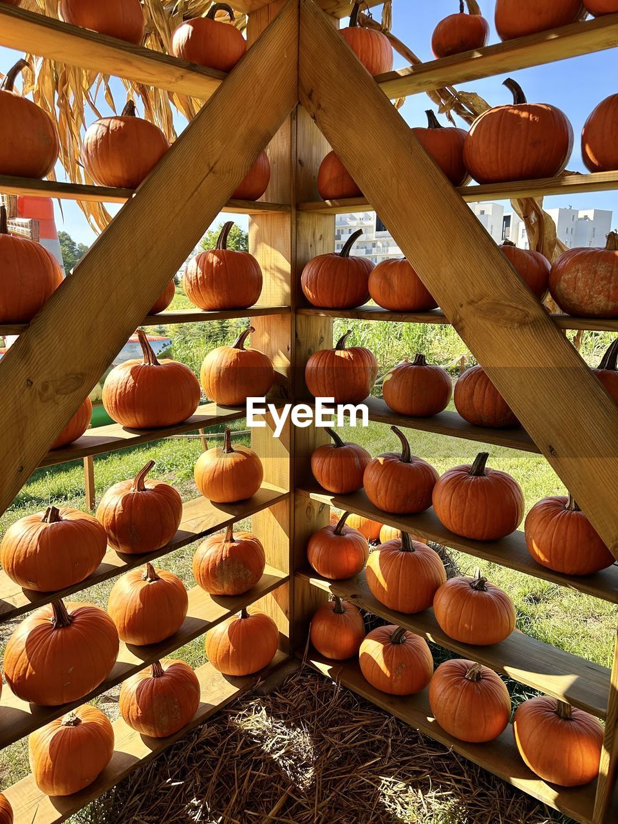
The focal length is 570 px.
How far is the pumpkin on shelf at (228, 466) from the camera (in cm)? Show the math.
Endpoints: (251, 450), (205, 498)
True span: about 27.3 cm
Span in the image = sqrt((251 - 205)^2 + (498 - 450)^2) = 66 px
Depth = focal length * true span / span in the image = 570 * 27.3 / 66 = 235.8 cm
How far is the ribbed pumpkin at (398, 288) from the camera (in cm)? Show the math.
Endpoints: (369, 294), (431, 294)
True span: about 22.1 cm
Span in the image = 431 - 369 = 62 px
Depth = focal length * true span / span in the image = 570 * 22.1 / 62 = 203.2 cm
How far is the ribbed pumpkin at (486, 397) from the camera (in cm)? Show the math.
Endpoints: (470, 367), (513, 428)
True span: about 25.4 cm
Span in the image = sqrt((513 - 470)^2 + (428 - 367)^2) = 75 px
Depth = focal length * true span / span in the image = 570 * 25.4 / 75 = 193.0 cm
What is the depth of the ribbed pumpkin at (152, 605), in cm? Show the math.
Endpoints: (147, 563), (147, 646)
True span: about 30.2 cm
Span in the image = 646 - 563 = 83 px
Depth = focal length * true span / span in the image = 570 * 30.2 / 83 = 207.4 cm
